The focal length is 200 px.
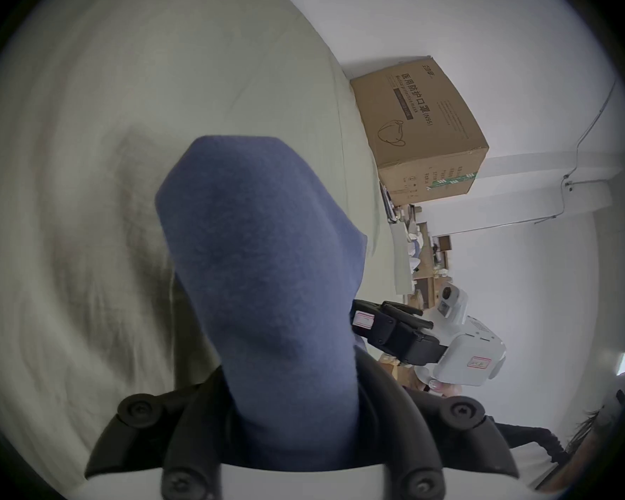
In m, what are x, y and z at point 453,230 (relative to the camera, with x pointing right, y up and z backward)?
(2.167, 0.295, -2.588)

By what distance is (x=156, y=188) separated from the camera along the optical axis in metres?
0.07

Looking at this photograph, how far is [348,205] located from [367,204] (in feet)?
0.51

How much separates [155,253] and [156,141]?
57 mm

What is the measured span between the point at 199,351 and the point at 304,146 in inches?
8.40

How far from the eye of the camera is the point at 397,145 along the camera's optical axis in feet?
2.29

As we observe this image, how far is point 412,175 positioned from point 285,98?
76.5 centimetres

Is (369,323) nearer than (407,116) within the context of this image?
Yes

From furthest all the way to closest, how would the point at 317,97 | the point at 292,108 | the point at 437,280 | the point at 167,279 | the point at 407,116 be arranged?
the point at 437,280, the point at 407,116, the point at 317,97, the point at 292,108, the point at 167,279

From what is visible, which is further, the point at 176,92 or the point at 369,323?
the point at 369,323

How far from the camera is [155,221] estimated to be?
71 millimetres

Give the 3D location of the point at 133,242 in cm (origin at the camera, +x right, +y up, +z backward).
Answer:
(-7.4, 0.3, -6.1)

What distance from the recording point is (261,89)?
14.8cm

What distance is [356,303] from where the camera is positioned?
21.0cm

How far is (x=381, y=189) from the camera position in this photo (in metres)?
0.73

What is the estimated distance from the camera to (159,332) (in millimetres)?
66

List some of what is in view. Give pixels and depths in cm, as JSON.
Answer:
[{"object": "brown cardboard box", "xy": [423, 132], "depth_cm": 64.2}]

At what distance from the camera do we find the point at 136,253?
0.06m
